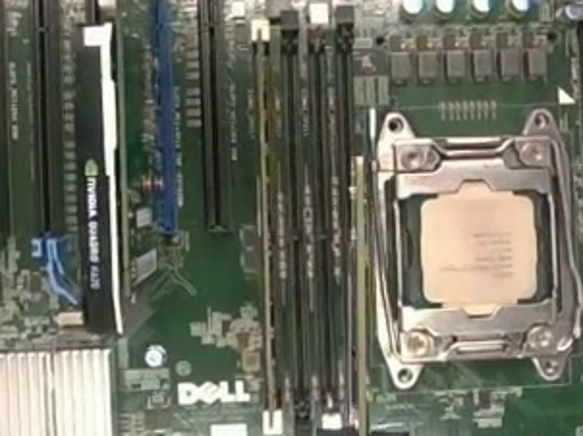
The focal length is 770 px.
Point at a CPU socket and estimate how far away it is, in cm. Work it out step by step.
Pixel: (473, 222)
Edge pixels: (473, 138), (481, 360)
Span in the image = √((481 - 473)² + (360 - 138)²) = 222 px
True span ≈ 8.3 cm
Depth = focal length × true span / span in the image = 770 × 8.3 / 222 = 28.8 cm
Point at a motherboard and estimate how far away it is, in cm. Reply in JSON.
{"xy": [298, 149], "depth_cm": 28.6}
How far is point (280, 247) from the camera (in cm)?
28.5
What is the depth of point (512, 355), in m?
0.28
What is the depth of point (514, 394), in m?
0.29
